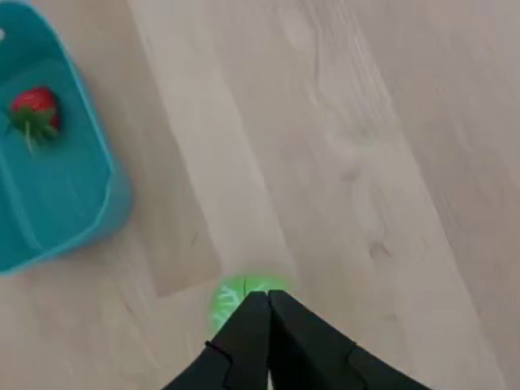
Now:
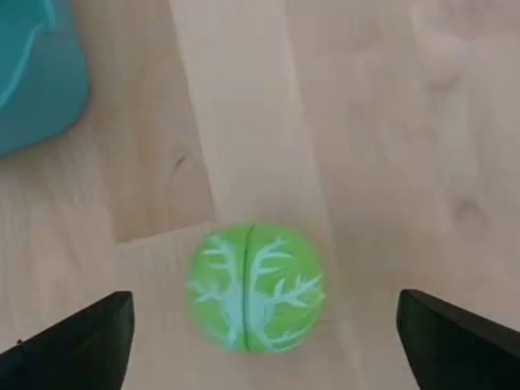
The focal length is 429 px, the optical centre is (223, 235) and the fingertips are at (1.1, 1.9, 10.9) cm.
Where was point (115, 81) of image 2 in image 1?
[147, 192]
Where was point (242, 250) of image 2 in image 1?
[242, 292]
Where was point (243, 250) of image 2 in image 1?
[243, 292]
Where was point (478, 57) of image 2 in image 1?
[369, 157]
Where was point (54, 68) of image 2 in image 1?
[116, 196]
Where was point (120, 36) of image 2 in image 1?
[147, 162]
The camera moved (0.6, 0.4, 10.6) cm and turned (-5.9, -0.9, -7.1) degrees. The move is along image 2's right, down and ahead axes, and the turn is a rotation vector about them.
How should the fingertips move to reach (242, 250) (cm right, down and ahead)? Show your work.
Same point in image 1: (242, 292)
Lens distortion: small
Corrected for the turn = (242, 292) rotated by (5.9, 0.9, 7.1) degrees = (244, 250)
Shift in x = 244 - 242 = 2 px, too small to triangulate
Estimated depth ≈ 15.3 cm
Right of the camera = (x - centre x) * depth / focal length = (242 - 223) * 15.3 / 429 = 0.7 cm
Down from the camera = (y - centre y) * depth / focal length = (250 - 235) * 15.3 / 429 = 0.5 cm
From the fingertips = (right, down, depth) - fingertips = (0.7, 0.5, 15.3) - (1.1, 1.9, 10.9) = (-0.4, -1.4, 4.4) cm
If I closed now, would that point be between the fingertips? no
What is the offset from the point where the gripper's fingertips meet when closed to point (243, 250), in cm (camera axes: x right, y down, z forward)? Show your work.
Same point in image 1: (243, 292)
Lens distortion: small
Corrected for the turn = (243, 292) rotated by (5.9, 0.9, 7.1) degrees = (245, 250)
Shift in x = 245 - 243 = 2 px, too small to triangulate
Estimated depth ≈ 15.3 cm
Right of the camera = (x - centre x) * depth / focal length = (243 - 223) * 15.3 / 429 = 0.7 cm
Down from the camera = (y - centre y) * depth / focal length = (250 - 235) * 15.3 / 429 = 0.5 cm
From the fingertips = (right, down, depth) - fingertips = (0.7, 0.5, 15.3) - (1.1, 1.9, 10.9) = (-0.4, -1.4, 4.4) cm
If I closed now, would that point be between the fingertips? no
